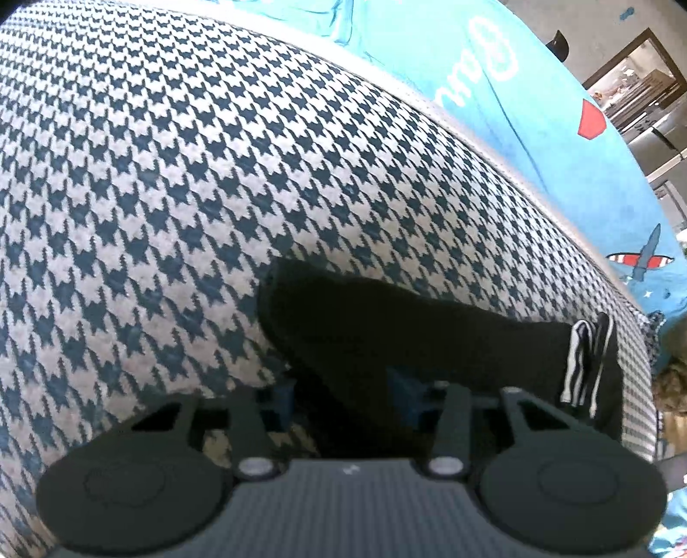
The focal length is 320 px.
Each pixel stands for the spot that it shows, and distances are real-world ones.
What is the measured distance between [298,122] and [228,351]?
178mm

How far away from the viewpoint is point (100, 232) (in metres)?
0.137

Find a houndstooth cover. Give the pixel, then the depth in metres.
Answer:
(170, 192), 0.165 metres

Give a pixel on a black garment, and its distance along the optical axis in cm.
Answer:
[387,334], 17.5 cm

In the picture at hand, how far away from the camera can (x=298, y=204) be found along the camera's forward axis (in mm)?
198

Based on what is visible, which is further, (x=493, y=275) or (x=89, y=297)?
(x=493, y=275)

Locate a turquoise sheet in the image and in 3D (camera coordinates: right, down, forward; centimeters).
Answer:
(495,84), at (19.1, -25.2, 32.3)

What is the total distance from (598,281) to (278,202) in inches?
18.14

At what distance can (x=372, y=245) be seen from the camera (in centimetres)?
21.1

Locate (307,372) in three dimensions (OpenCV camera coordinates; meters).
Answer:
(-0.018, 0.045, 0.150)

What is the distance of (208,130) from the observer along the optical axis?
0.192m

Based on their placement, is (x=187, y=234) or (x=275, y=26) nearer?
(x=187, y=234)

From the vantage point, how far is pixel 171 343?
134mm

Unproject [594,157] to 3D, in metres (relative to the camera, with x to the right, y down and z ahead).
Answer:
(0.384, -0.194, 0.358)

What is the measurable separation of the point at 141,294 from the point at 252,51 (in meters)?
0.252

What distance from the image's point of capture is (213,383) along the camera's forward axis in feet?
0.441

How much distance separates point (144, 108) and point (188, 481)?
238 millimetres

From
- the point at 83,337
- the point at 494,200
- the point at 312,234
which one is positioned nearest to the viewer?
the point at 83,337

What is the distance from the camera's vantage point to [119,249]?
0.140 meters

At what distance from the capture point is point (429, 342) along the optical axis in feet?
0.604
